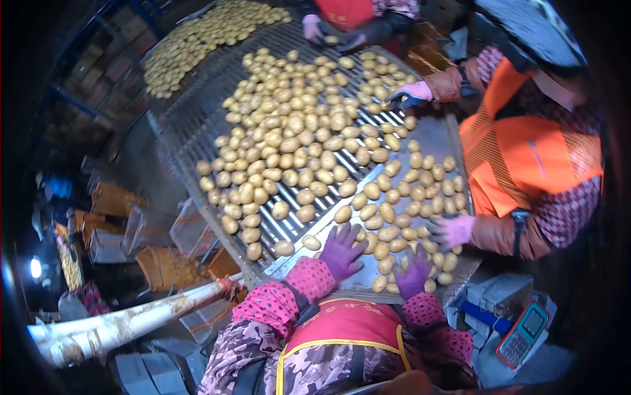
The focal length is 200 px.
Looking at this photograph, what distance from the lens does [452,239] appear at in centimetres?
49.7

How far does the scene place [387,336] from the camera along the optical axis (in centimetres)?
25.1

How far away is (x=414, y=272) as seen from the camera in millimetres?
482

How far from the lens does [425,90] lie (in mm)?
478

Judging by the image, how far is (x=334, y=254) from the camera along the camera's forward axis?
0.525 m

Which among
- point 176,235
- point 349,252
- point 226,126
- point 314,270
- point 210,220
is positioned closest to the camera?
point 314,270

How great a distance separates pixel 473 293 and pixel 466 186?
2.458 ft

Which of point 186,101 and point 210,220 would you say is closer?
point 210,220

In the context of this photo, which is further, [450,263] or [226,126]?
[226,126]

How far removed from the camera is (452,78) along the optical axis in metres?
0.412

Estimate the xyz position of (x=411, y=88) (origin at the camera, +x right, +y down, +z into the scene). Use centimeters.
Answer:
(31.3, -34.7, 50.2)

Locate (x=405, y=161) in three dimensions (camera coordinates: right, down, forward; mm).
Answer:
(328, -132, 635)

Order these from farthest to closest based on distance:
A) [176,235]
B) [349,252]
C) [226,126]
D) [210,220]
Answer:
[176,235] > [226,126] > [210,220] > [349,252]

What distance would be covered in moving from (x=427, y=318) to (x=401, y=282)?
0.136m

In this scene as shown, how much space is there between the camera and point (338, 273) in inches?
19.56

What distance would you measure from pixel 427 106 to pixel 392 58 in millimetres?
249

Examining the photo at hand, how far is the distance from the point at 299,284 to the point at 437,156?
23.76 inches

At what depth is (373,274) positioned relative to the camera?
1.958 ft

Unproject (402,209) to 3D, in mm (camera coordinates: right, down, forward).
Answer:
(312, 30, 637)

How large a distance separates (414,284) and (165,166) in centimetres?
198.9

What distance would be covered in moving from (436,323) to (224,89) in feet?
3.775

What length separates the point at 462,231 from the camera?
1.542ft

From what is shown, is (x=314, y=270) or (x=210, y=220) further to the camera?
(x=210, y=220)
